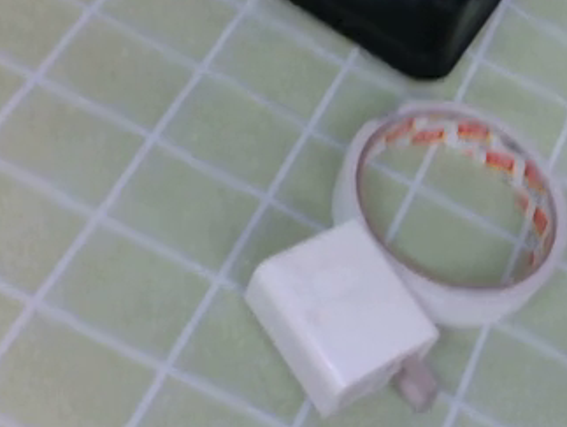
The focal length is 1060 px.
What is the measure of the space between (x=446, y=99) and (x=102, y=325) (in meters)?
0.19

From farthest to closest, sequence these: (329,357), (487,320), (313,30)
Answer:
(313,30) → (487,320) → (329,357)

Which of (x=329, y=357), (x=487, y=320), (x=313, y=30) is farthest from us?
(x=313, y=30)

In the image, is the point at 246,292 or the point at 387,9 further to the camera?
the point at 387,9

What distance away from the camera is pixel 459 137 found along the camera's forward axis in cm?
45.0

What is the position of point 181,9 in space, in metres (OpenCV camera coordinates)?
(-0.042, -0.085, 0.459)

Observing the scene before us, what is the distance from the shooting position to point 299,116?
44.4 centimetres

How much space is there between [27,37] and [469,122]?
0.588 ft

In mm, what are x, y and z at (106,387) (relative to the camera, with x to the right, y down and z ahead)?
(-59, 58, 363)

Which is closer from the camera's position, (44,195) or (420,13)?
(44,195)

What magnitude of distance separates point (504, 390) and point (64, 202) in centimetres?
17.7

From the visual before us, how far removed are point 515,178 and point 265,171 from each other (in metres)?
0.11

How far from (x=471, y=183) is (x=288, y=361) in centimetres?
12.4

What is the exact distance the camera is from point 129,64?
0.44m

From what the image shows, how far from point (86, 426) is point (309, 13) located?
212 mm

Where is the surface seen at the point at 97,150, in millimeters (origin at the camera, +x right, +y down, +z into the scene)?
(-69, -24, 412)

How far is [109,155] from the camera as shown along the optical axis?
1.352 ft

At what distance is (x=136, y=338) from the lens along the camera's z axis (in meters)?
0.37

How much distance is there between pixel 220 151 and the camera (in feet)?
1.40

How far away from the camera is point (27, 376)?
0.36 metres

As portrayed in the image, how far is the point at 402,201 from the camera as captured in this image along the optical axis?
43.4 cm

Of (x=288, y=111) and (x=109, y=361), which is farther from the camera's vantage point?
(x=288, y=111)

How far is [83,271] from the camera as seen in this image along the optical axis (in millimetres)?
383
